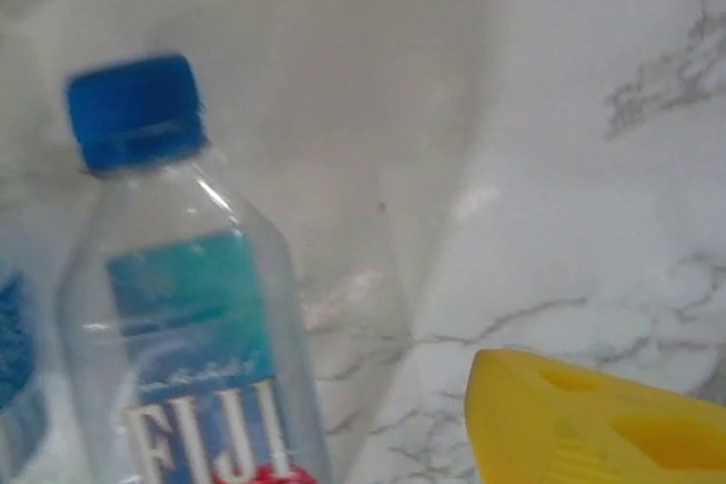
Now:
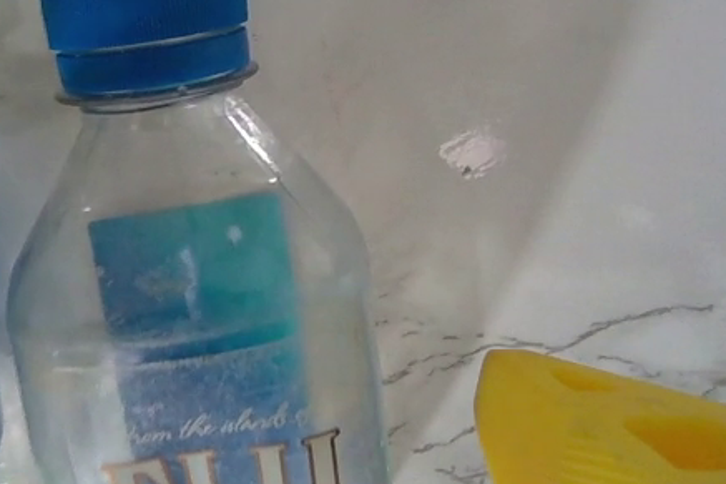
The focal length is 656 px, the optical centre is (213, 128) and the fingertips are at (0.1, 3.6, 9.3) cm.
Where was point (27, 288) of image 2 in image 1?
[68, 298]
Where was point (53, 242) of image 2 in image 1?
[83, 266]
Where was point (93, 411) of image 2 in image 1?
[114, 373]
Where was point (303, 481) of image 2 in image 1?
[254, 414]
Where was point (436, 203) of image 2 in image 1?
[360, 237]
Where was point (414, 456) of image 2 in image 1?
[370, 437]
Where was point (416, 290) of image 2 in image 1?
[355, 301]
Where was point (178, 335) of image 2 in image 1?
[167, 323]
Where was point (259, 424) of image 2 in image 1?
[221, 373]
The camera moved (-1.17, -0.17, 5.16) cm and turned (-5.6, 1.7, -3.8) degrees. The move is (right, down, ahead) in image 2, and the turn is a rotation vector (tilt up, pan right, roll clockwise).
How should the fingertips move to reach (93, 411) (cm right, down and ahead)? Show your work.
Match in image 1: (114, 373)
Lens distortion: small
Without the rotation = (114, 373) rotated by (5.6, -1.7, 3.8) degrees = (84, 296)
Parallax in y = 296 - 411 = -115 px
Pixels from centre = 296 - 128 = 168 px
Depth = (focal length * move down - pixels from centre * move ahead) / parallax = (656 * (-0.17) - 168 * 5.16) / (-115) = (-111.52 - 866.88) / (-115) = -978.4 / (-115) = 8.5 cm
Right of the camera = (x - centre x) * depth / focal length = (93 - 213) * 8.5 / 656 = -1.6 cm
Down from the camera = (y - centre y) * depth / focal length = (411 - 128) * 8.5 / 656 = 3.7 cm
From the fingertips = (right, down, depth) - fingertips = (-1.6, 3.7, 8.5) - (0.1, 3.6, 9.3) = (-1.7, 0.1, -0.8) cm
Is that point where the fingertips would close? yes
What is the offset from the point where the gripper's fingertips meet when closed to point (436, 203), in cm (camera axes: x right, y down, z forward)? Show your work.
Match in image 1: (360, 237)
Lens distortion: small
Without the rotation = (360, 237) rotated by (5.6, -1.7, 3.8) degrees = (333, 180)
Parallax in x = 333 - 436 = -103 px
Pixels from centre = 333 - 213 = 120 px
Depth = (focal length * move right - pixels from centre * move ahead) / parallax = (656 * (-1.17) - 120 * 5.16) / (-103) = (-767.52 - 619.2) / (-103) = -1386.72 / (-103) = 13.5 cm
Right of the camera = (x - centre x) * depth / focal length = (436 - 213) * 13.5 / 656 = 4.6 cm
Down from the camera = (y - centre y) * depth / focal length = (203 - 128) * 13.5 / 656 = 1.5 cm
From the fingertips = (right, down, depth) - fingertips = (4.6, 1.5, 13.5) - (0.1, 3.6, 9.3) = (4.5, -2.1, 4.2) cm
Is that point where the fingertips would close? no
